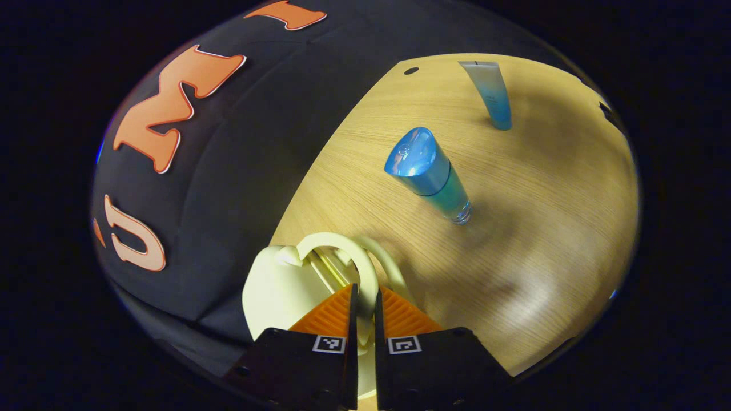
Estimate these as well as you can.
Check: the spot at column 224, row 148 nearer than 0.25 m to camera? Write 1 for yes and 0 for no.
=> 0
Check: the small cream suitcase @ column 280, row 285 nearer than 0.094 m to camera? Write 1 for yes and 0 for no.
=> 0
Check: the spot at column 380, row 327 nearer than 0.064 m to camera? Write 1 for yes and 0 for no.
=> 0
Check: the spot at column 418, row 197 nearer than 0.7 m to camera? Write 1 for yes and 0 for no.
=> 1
Check: the spot at column 495, row 185 nearer than 0.4 m to camera? Write 1 for yes and 0 for no.
=> 1
Check: the spot at column 509, row 203 nearer than 0.4 m to camera? Write 1 for yes and 0 for no.
=> 1
